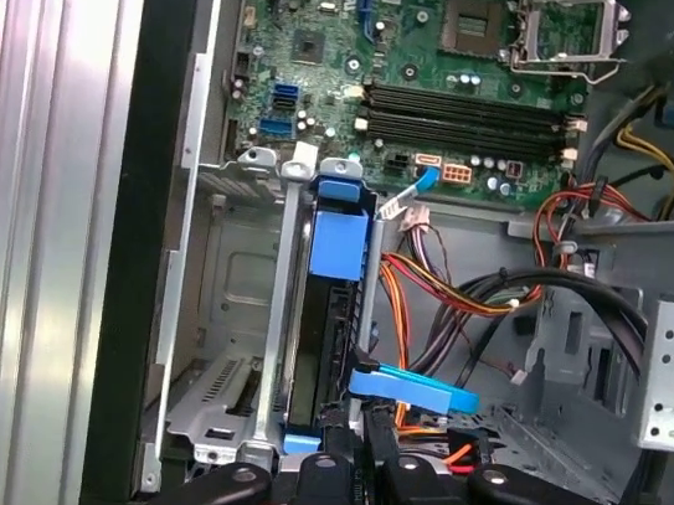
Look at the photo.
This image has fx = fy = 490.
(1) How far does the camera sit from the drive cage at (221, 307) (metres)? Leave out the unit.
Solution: 0.359
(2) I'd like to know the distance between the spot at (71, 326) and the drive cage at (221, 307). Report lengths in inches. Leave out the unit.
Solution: 4.5
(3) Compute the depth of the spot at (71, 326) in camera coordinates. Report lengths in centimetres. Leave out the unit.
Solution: 35.9
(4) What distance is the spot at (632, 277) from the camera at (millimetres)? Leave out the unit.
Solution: 280
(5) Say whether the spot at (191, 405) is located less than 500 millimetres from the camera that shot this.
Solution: yes
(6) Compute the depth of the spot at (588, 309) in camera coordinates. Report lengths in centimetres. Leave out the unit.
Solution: 31.3
